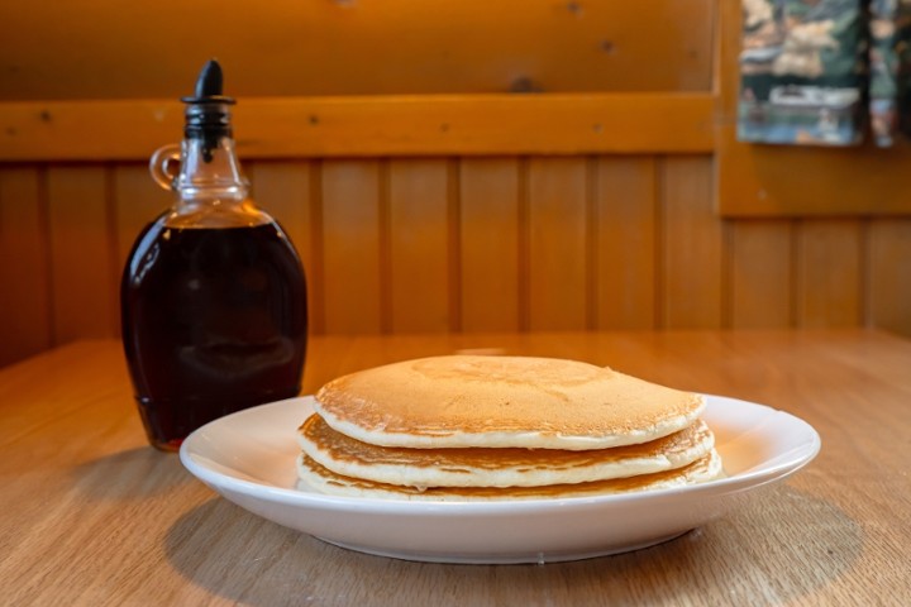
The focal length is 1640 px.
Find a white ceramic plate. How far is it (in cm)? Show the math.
Location: (490, 527)
Opposite edges: (191, 472), (819, 447)
Apparent size = √((819 - 191)² + (472 - 447)²) = 628 px
Real size ≈ 25.3 cm
Depth = focal length × real size / apparent size = 1640 × 25.3 / 628 = 66.1 cm
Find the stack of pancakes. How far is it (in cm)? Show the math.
Location: (502, 431)
Opposite edges: (301, 431), (711, 435)
Apparent size = √((711 - 301)² + (435 - 431)²) = 410 px
Real size ≈ 17.3 cm
Depth = focal length × real size / apparent size = 1640 × 17.3 / 410 = 69.2 cm
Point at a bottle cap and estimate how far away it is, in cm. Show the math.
Location: (208, 109)
Opposite edges: (205, 159), (211, 60)
Apparent size = √((211 - 205)² + (159 - 60)²) = 99 px
Real size ≈ 5.6 cm
Depth = focal length × real size / apparent size = 1640 × 5.6 / 99 = 92.8 cm
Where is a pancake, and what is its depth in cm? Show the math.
Location: (510, 495)
Opposite edges: (305, 483), (719, 476)
Apparent size = √((719 - 305)² + (483 - 476)²) = 414 px
Real size ≈ 17.6 cm
Depth = focal length × real size / apparent size = 1640 × 17.6 / 414 = 69.7 cm
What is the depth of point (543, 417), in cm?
68.3
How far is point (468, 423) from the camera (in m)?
0.68
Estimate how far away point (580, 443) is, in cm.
66.9
